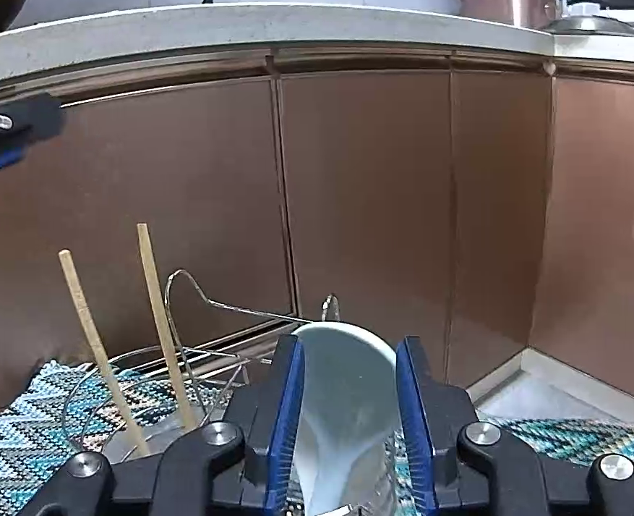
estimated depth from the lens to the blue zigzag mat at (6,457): 28.8 centimeters
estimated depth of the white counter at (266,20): 42.4 centimeters
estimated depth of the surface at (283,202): 51.7 centimeters
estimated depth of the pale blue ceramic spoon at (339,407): 15.8 centimeters
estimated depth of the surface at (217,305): 50.7 centimeters
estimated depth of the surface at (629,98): 61.2 centimeters
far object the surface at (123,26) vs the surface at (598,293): The surface at (598,293)
